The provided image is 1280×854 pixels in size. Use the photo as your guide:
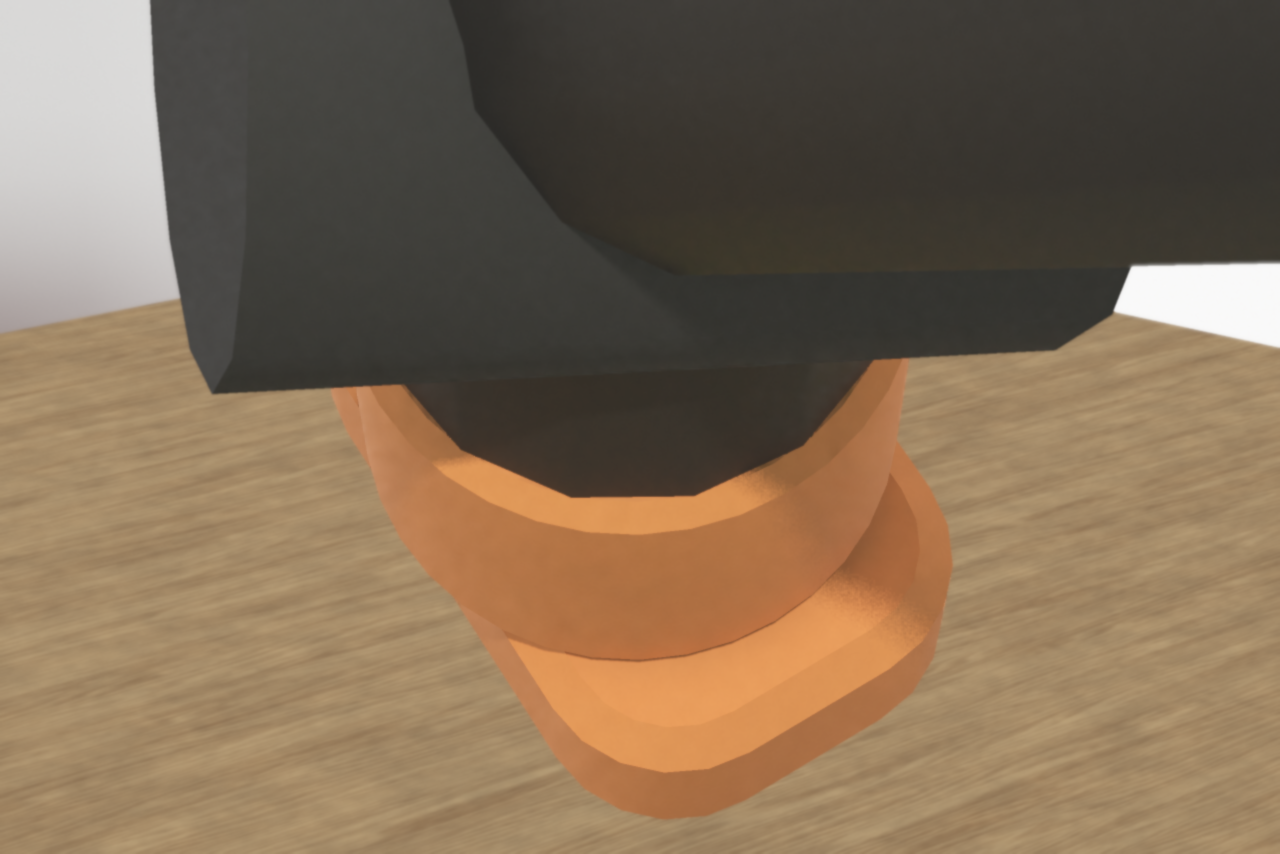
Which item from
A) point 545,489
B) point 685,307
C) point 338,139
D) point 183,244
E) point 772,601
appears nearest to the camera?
point 338,139

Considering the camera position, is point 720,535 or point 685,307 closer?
point 685,307

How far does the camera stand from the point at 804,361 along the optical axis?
414mm

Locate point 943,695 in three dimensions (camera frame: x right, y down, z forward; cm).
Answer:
(29.3, 25.9, 375.9)

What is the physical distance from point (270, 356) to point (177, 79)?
0.046 metres

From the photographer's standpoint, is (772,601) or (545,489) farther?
(772,601)

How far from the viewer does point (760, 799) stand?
11.422ft

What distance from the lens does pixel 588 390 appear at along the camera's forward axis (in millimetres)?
432

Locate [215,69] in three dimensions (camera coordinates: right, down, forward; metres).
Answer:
(-0.042, -0.035, 0.384)

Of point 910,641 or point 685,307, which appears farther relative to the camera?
point 910,641

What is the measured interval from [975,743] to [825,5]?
11.068 ft

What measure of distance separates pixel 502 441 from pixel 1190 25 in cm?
22.6

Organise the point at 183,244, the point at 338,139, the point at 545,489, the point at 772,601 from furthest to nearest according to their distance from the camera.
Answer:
1. the point at 772,601
2. the point at 545,489
3. the point at 183,244
4. the point at 338,139

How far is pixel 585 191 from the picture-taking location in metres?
0.361

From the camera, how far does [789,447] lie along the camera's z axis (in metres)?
0.462

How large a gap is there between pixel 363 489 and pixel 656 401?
401.8 centimetres

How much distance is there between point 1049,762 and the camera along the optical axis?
11.744 feet

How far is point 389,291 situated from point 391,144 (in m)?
0.018

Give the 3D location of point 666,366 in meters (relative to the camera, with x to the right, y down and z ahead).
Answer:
(0.003, -0.006, 0.410)

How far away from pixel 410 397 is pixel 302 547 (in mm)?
3770

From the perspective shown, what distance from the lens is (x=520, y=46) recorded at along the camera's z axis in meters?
0.349

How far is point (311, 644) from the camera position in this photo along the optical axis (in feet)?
12.786

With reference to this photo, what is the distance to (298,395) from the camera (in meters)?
4.845
